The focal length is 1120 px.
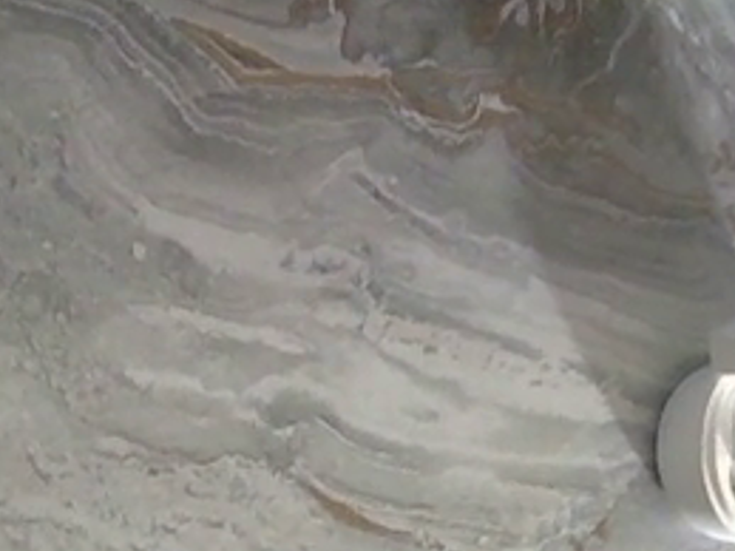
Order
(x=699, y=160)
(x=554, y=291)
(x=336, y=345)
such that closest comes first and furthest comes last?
(x=336, y=345), (x=554, y=291), (x=699, y=160)

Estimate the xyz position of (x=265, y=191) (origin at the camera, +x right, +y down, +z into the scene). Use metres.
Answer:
(-0.018, -0.015, 0.193)

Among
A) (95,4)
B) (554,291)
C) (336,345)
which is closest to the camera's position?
(95,4)

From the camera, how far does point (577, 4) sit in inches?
9.62

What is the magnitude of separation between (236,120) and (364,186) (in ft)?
0.09

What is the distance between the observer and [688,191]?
0.856ft

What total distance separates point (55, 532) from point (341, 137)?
8.4cm

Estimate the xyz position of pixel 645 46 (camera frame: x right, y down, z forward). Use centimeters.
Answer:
(6.5, -5.4, 25.7)

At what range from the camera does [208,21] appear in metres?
0.19

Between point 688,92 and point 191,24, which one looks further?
point 688,92

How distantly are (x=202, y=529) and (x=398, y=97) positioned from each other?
0.286 ft

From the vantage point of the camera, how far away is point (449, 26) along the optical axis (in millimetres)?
222

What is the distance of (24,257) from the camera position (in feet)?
0.55

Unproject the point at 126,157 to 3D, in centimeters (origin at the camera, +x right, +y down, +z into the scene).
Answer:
(-3.8, -1.9, 17.9)

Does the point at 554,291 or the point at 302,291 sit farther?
the point at 554,291

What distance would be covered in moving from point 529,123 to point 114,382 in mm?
105

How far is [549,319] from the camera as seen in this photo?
0.23m

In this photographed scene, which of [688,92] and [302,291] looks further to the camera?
[688,92]

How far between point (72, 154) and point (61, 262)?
0.02m

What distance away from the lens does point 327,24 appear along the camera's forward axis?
0.670 ft

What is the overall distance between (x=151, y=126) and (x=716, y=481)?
135 millimetres

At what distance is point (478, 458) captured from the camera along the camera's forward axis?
0.22 metres

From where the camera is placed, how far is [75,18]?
176mm
